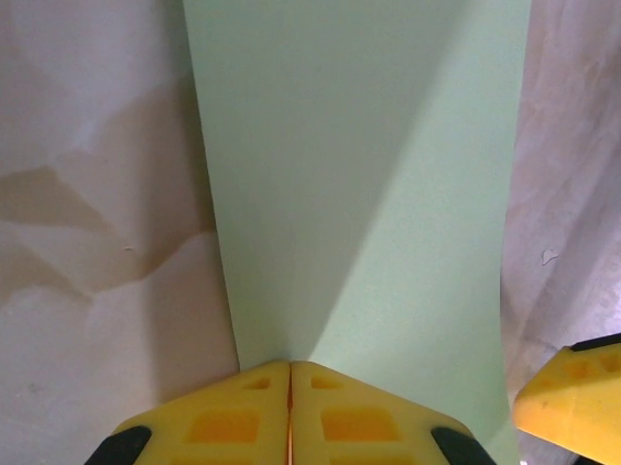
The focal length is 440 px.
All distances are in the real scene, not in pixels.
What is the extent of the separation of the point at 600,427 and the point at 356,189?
15.6 cm

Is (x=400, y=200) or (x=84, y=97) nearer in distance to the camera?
(x=84, y=97)

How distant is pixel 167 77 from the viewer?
2.33 inches

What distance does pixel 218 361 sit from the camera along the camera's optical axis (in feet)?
0.266

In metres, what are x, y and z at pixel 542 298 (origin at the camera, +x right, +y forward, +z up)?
(0.096, 0.184, -0.027)

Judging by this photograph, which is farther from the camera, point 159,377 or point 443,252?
point 443,252

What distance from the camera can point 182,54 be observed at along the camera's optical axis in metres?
0.060

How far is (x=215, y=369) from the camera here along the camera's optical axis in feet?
0.266

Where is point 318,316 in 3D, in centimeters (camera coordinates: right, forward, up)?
(0.2, 9.5, -1.8)

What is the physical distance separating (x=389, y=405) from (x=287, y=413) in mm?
17

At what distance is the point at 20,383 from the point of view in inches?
2.30

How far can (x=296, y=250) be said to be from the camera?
3.37 inches

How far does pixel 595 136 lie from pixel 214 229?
0.162 metres

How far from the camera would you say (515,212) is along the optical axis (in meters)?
0.144

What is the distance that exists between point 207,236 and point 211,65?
27 millimetres

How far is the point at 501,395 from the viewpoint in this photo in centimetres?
17.7

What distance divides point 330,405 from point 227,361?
2.2cm

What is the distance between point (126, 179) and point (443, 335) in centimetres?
10.7

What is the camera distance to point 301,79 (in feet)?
0.245

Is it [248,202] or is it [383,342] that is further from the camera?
[383,342]

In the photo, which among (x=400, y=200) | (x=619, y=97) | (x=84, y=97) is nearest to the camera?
(x=84, y=97)

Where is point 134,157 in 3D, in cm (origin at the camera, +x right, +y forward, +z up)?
(-2.5, 6.0, 1.1)

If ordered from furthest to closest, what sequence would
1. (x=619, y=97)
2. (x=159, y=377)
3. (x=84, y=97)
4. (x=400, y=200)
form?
(x=619, y=97) > (x=400, y=200) > (x=159, y=377) > (x=84, y=97)
